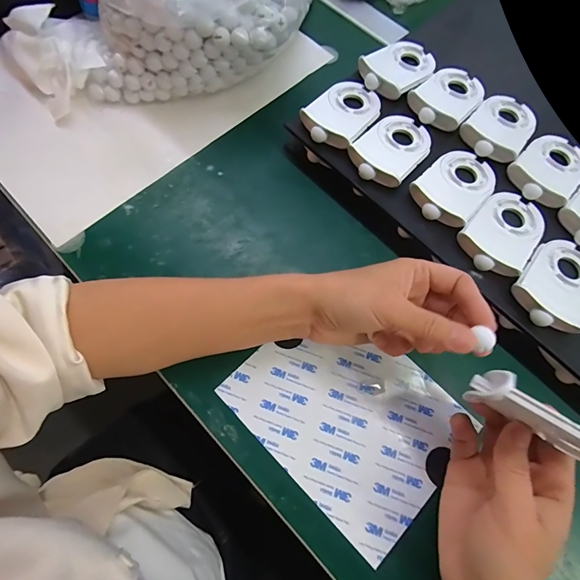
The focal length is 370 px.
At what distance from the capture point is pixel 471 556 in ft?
0.721

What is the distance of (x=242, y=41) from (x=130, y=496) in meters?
0.458

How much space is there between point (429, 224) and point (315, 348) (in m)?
0.153

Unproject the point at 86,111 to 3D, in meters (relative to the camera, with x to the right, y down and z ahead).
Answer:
(-0.220, -0.194, 0.398)

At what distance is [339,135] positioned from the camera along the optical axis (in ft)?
1.116

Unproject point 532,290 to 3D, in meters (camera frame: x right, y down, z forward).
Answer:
(0.198, 0.000, 0.299)

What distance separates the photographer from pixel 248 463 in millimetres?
283

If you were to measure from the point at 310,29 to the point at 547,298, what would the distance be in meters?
0.426

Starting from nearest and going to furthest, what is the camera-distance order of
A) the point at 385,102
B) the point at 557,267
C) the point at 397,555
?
the point at 397,555 → the point at 557,267 → the point at 385,102

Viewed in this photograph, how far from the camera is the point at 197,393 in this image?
0.300 meters

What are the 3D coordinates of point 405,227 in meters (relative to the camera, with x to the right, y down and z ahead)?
(0.109, -0.059, 0.344)

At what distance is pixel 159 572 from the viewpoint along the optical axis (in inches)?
12.90

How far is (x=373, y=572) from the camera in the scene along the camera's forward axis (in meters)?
0.261

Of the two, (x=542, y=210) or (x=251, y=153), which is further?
(x=251, y=153)

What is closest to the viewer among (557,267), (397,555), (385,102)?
(397,555)

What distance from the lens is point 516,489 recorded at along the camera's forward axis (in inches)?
8.45

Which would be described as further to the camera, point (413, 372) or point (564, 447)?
point (413, 372)

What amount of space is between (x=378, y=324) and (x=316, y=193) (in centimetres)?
18.7

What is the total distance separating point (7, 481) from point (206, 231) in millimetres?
242

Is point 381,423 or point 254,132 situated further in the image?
point 254,132

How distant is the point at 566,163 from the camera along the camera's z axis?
0.357 m

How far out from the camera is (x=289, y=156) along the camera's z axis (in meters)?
0.397

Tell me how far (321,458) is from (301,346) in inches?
3.53
